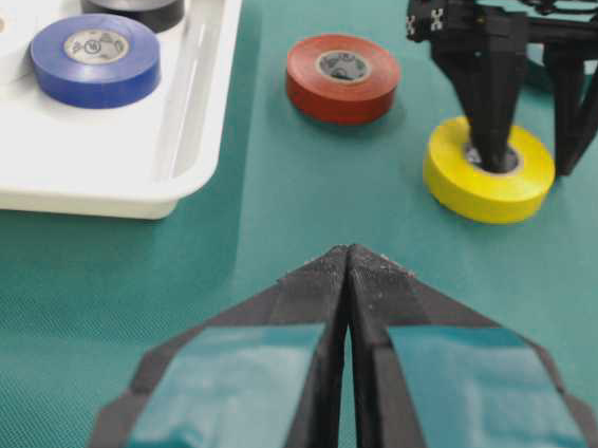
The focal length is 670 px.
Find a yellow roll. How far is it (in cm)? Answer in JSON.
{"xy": [465, 185], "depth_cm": 37.7}
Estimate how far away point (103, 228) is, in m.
0.347
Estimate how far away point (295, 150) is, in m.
0.408
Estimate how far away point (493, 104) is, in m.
0.354
